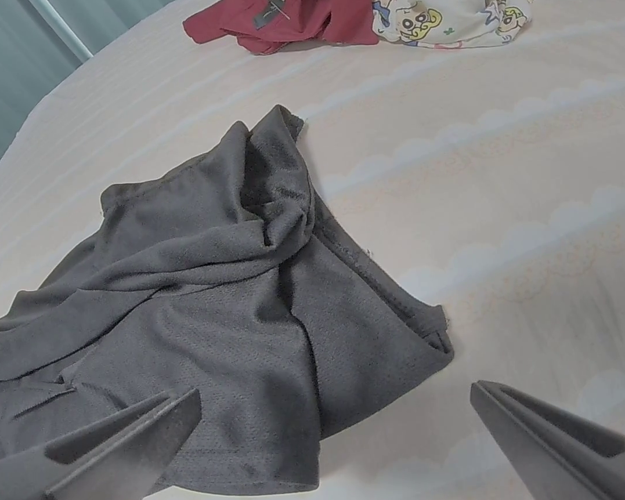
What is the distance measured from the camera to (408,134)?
175 millimetres

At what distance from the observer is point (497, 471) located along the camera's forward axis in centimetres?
8.8

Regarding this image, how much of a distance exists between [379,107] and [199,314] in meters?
0.176

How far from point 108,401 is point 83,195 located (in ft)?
0.864

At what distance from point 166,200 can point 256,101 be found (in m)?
0.125

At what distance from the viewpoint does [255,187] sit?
0.176 metres

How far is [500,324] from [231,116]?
25.7cm

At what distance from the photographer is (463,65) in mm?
187

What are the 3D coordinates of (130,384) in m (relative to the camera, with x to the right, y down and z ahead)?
(-0.103, 0.076, 0.147)

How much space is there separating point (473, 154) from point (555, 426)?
14.5cm

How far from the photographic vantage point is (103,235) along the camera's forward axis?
0.204m

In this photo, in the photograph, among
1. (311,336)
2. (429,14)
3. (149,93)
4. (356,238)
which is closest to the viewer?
(311,336)

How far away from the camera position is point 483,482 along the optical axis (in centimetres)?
8.8

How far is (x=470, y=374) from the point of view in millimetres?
109

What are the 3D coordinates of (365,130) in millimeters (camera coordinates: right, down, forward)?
(35, -79, 189)

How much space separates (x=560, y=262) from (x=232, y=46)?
421 millimetres

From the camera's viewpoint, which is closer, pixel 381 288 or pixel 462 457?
pixel 462 457

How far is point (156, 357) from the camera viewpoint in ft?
0.493

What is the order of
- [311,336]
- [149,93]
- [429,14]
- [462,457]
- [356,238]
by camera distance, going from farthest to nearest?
[149,93] → [429,14] → [356,238] → [311,336] → [462,457]

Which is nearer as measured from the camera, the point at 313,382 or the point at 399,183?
the point at 313,382

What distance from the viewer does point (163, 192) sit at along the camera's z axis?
0.648 ft

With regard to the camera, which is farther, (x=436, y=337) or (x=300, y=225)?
(x=300, y=225)

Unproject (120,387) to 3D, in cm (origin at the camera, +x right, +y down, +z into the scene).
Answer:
(-11.1, 7.9, 14.8)
